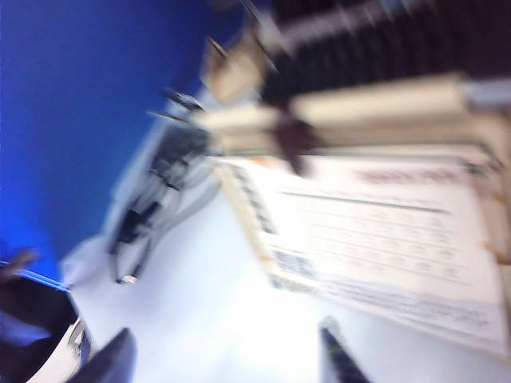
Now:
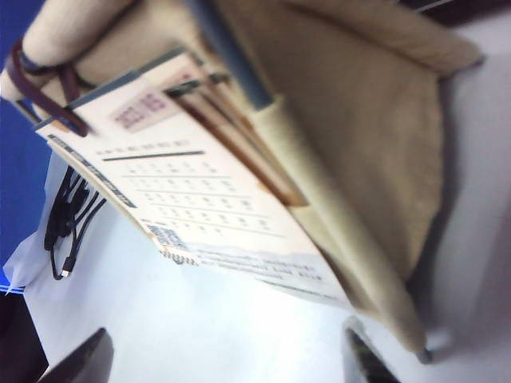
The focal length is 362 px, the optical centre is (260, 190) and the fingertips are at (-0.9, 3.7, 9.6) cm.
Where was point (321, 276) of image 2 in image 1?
[489, 321]
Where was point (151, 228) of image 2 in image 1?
[278, 254]
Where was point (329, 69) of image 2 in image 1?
out of view
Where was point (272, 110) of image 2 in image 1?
out of view
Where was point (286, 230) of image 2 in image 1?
[479, 280]
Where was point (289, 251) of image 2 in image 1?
[464, 297]
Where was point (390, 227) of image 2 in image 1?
out of view
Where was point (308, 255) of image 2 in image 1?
[487, 303]
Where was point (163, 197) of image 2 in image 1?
[331, 232]
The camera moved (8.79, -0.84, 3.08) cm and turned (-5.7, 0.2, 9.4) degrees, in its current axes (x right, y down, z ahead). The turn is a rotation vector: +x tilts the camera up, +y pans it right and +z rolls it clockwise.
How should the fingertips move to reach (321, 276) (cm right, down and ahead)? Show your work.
Same point in image 1: (489, 321)
Lens distortion: small
With the camera's turn undone = (489, 321) rotated by (5.7, -0.2, -9.4) degrees = (496, 244)
Parallax in x = 496 - 321 = 175 px
Pixels from centre = 496 - 260 = 236 px
Depth = (focal length × move right - pixels from centre × move ahead) / parallax = (362 × 8.79 - 236 × 3.08) / 175 = (3181.98 - 726.88) / 175 = 2455.1 / 175 = 14.0 cm
Right of the camera = (x - centre x) × depth / focal length = (321 - 260) × 14.0 / 362 = 2.4 cm
Down from the camera = (y - centre y) × depth / focal length = (276 - 190) × 14.0 / 362 = 3.3 cm
Offset = (right, down, depth) - fingertips = (2.4, 3.3, 14.0) - (-0.9, 3.7, 9.6) = (3.3, -0.4, 4.4) cm
Between the fingers? no
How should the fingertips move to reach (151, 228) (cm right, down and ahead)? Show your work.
Same point in image 1: (278, 254)
Lens distortion: small
With the camera's turn undone = (278, 254) rotated by (5.7, -0.2, -9.4) degrees = (284, 214)
Parallax in x = 284 - 151 = 133 px
Pixels from centre = 284 - 260 = 24 px
Depth = (focal length × move right - pixels from centre × move ahead) / parallax = (362 × 8.79 - 24 × 3.08) / 133 = (3181.98 - 73.92) / 133 = 3108.06 / 133 = 23.4 cm
Right of the camera = (x - centre x) × depth / focal length = (151 - 260) × 23.4 / 362 = -7.0 cm
Down from the camera = (y - centre y) × depth / focal length = (228 - 190) × 23.4 / 362 = 2.5 cm
Offset = (right, down, depth) - fingertips = (-7.0, 2.5, 23.4) - (-0.9, 3.7, 9.6) = (-6.1, -1.2, 13.8) cm
Between the fingers? no
